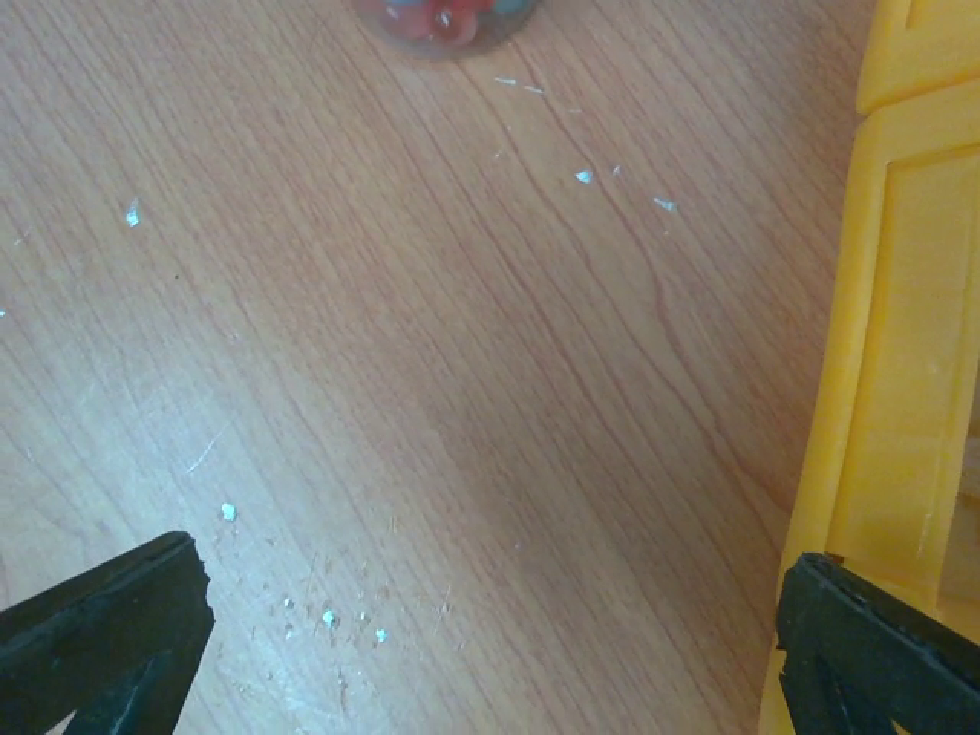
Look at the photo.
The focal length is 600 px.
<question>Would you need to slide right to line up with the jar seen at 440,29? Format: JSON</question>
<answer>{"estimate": false}</answer>
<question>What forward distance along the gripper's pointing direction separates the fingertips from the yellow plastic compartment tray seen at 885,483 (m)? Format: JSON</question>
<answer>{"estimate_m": 0.030}</answer>
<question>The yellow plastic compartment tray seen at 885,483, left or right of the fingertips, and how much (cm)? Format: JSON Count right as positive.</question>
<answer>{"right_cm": 8.0}</answer>
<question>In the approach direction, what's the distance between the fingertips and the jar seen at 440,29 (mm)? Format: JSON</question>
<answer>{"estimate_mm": 138}</answer>
